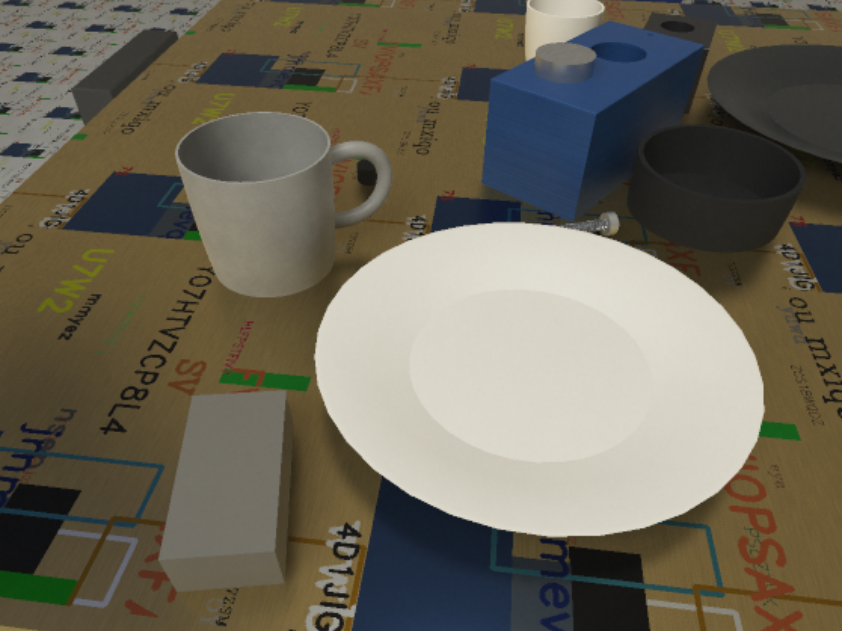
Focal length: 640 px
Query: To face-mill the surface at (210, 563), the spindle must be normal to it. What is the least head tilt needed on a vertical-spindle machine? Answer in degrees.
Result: 89
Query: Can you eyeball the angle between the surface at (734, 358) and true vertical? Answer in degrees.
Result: 70
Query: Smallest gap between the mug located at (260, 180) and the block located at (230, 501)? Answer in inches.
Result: 3.9
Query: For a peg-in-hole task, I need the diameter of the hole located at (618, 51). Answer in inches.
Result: 1.6
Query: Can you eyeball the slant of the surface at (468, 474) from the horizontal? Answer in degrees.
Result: 20
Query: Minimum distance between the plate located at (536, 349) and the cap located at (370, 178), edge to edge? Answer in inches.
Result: 4.0
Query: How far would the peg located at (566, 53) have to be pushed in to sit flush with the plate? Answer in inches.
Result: 0.5
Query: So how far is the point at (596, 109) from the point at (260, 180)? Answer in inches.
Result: 8.6
